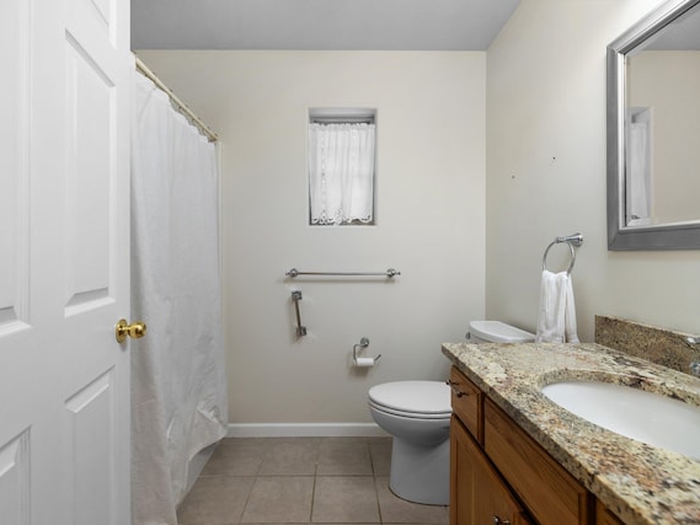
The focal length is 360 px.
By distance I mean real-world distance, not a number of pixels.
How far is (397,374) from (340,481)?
2.28 ft

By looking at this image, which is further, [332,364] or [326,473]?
[332,364]

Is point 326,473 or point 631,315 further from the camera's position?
point 326,473

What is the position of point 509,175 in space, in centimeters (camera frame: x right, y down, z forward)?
(85, -46, 191)

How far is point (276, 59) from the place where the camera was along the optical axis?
217 cm

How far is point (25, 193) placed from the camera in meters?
0.58

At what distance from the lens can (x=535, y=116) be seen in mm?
1660

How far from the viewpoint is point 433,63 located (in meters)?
2.20

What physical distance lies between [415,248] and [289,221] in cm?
79

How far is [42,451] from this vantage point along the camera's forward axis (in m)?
0.62

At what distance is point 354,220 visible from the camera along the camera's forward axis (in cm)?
232

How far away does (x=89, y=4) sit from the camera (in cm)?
78

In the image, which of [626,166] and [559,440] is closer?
[559,440]

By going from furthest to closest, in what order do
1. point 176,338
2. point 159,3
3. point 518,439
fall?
point 159,3 → point 176,338 → point 518,439

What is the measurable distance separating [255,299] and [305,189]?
74 cm

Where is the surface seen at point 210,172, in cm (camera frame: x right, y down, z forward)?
(-77, -49, 195)

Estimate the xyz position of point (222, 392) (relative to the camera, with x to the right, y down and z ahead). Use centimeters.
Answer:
(-70, 72, 195)

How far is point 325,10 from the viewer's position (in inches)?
72.0

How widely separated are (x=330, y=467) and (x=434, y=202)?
1.62 meters

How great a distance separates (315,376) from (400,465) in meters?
0.74

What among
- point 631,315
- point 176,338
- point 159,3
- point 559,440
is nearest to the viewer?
point 559,440

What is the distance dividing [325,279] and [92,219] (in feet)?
4.87

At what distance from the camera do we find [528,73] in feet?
5.67
